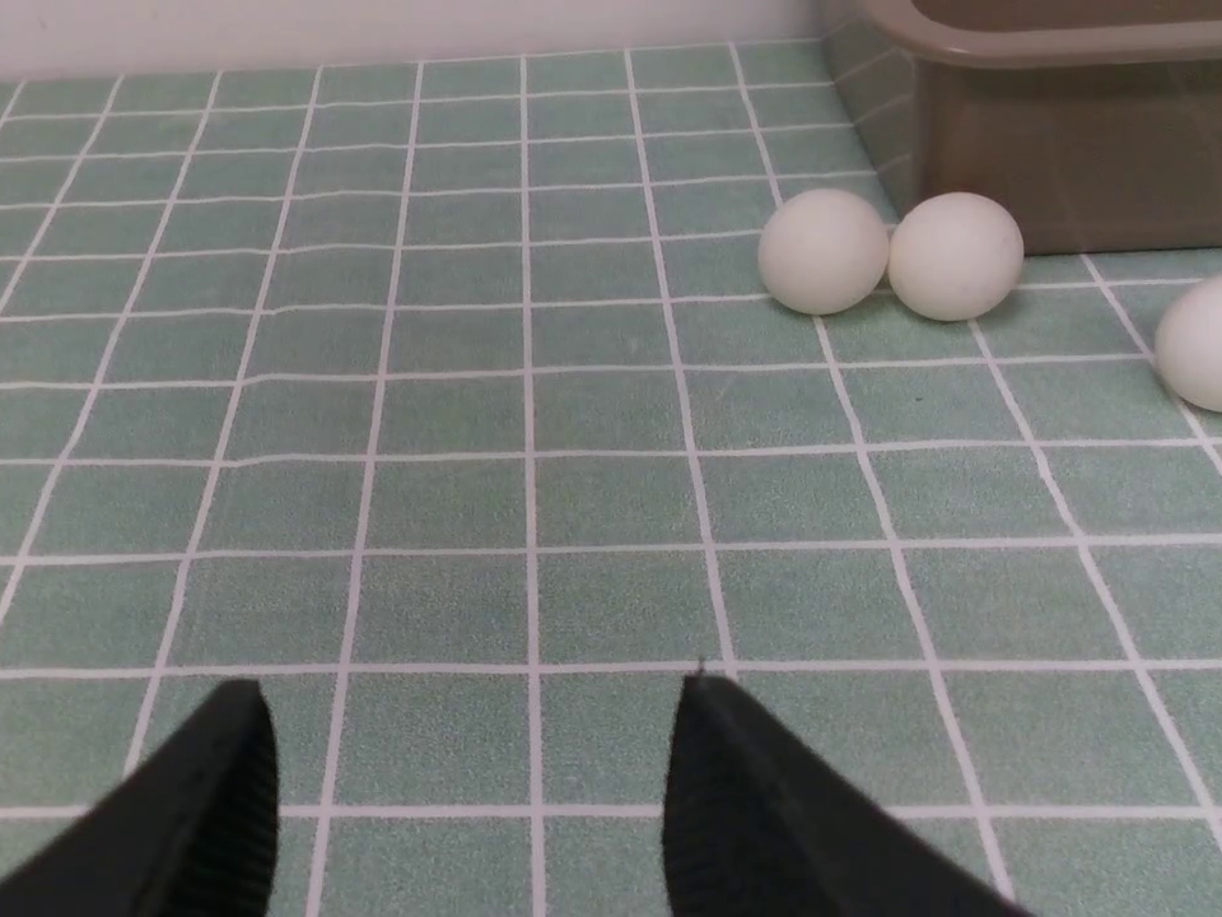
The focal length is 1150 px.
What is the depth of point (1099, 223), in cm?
38.5
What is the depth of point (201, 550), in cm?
32.3
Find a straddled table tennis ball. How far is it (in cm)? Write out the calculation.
Pixel: (824, 243)
Edge pixels: (759, 252), (887, 252)
Span in pixels = 887 - 759 = 128 px
True span ≈ 3.9 cm
Distance from the camera = focal length × true span / span in pixels = 1150 × 3.9 / 128 = 35.0 cm
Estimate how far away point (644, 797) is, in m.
0.26
